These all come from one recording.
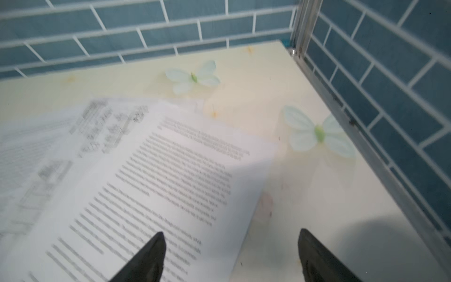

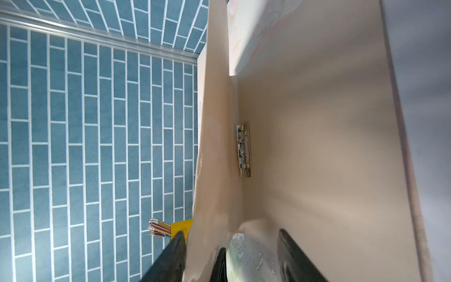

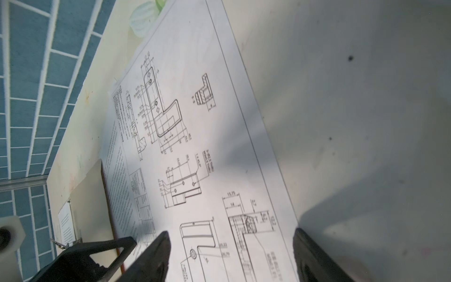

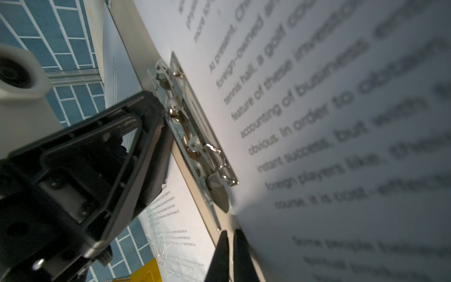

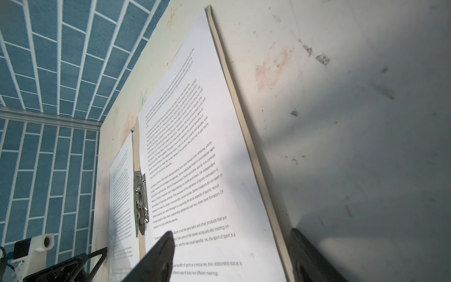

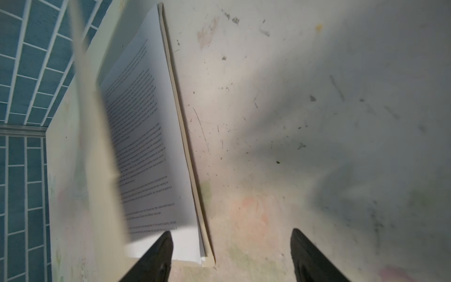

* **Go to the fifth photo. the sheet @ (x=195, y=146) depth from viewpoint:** 17 centimetres
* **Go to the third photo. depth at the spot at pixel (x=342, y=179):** 8 centimetres
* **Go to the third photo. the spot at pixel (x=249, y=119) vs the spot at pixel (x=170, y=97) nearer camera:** the spot at pixel (x=249, y=119)
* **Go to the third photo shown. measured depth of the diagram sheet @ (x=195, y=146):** 14 centimetres
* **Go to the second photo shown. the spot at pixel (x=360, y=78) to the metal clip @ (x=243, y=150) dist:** 20 centimetres
